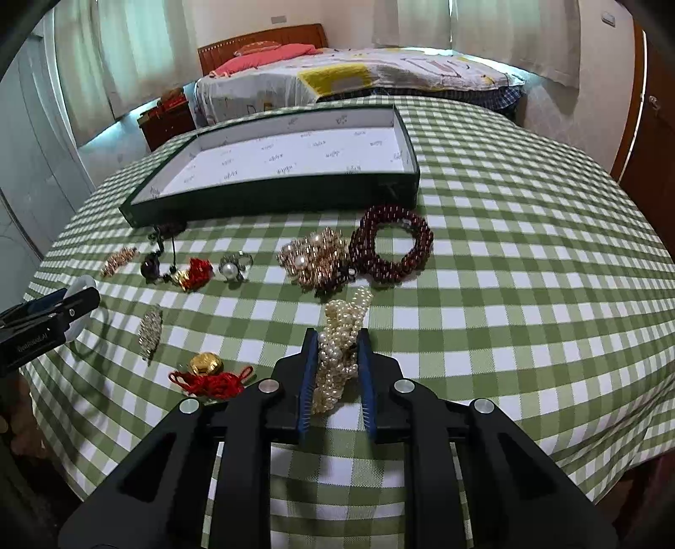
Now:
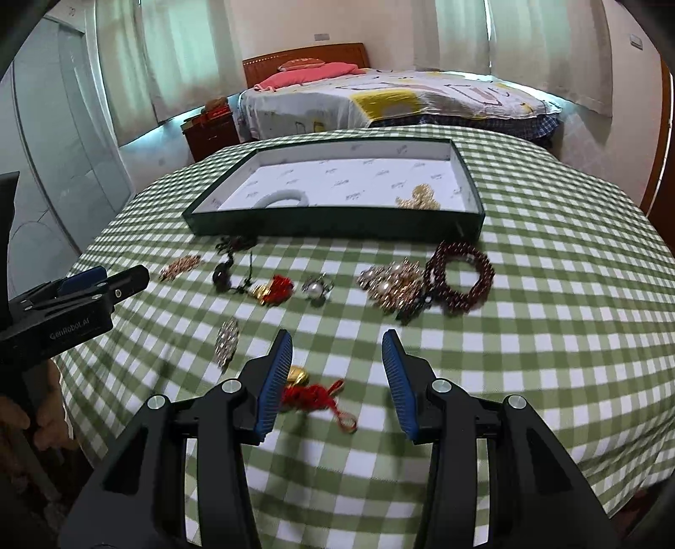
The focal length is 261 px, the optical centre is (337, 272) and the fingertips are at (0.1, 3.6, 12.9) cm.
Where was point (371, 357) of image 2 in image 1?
[287, 340]
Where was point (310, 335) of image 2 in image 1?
[226, 319]
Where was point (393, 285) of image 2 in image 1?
[312, 258]
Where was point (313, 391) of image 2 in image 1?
[223, 379]
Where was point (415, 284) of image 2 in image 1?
[336, 256]
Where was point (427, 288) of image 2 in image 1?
[351, 258]
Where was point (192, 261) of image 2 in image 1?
[128, 254]
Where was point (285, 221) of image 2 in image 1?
[210, 201]
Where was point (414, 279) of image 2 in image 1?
[336, 250]
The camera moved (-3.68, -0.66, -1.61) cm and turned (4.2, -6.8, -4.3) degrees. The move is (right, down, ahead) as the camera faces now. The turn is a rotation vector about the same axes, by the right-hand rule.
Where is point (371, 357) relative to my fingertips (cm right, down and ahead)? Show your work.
Match in image 1: (287, 340)
Lens distortion: small
Corrected for the turn = (287, 340) rotated by (-4.2, 6.8, 4.3) degrees = (312, 357)
Disparity in x = 312 - 371 = -59 px
Pixels from centre = 312 - 337 = -25 px
Depth = (focal length * move right - pixels from centre * move ahead) / disparity = (261 * (-3.68) - (-25) * (-1.61)) / (-59) = (-960.48 - 40.25) / (-59) = -1000.73 / (-59) = 17.0 cm
Right of the camera ≈ 2.3 cm
Down from the camera ≈ 5.8 cm
Offset = (right, down, depth) - fingertips = (2.3, 5.8, 17.0) - (0.1, 3.6, 12.9) = (2.2, 2.2, 4.1) cm
Between the fingers? no
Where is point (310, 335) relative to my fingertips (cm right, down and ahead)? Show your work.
Match in image 1: (226, 319)
Lens distortion: too large to triangulate
Depth ≈ 17.7 cm
Right of the camera = (x - centre x) * depth / focal length = (310 - 337) * 17.7 / 261 = -1.8 cm
Down from the camera = (y - centre y) * depth / focal length = (335 - 272) * 17.7 / 261 = 4.3 cm
Offset = (right, down, depth) - fingertips = (-1.8, 4.3, 17.7) - (0.1, 3.6, 12.9) = (-1.9, 0.7, 4.8) cm
Between the fingers? no
